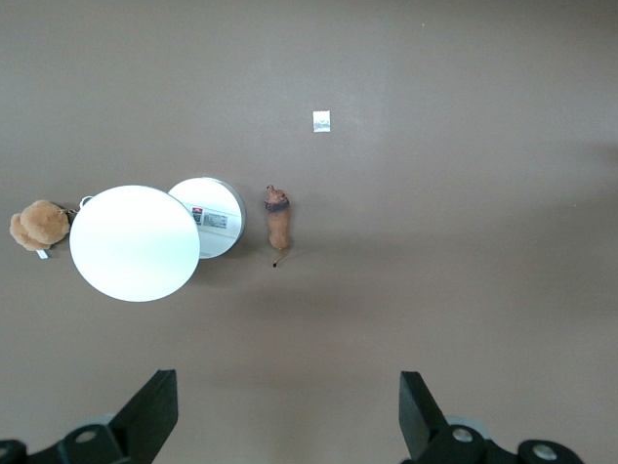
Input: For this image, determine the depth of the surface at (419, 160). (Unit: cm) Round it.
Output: 57 centimeters
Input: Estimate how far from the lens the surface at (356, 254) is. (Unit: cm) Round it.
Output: 59 centimeters
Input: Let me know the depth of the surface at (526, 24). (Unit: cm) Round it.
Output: 53 centimeters
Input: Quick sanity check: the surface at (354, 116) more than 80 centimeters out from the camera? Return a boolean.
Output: false
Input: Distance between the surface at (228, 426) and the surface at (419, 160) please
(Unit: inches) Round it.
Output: 21 inches
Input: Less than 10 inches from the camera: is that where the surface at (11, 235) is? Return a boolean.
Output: false
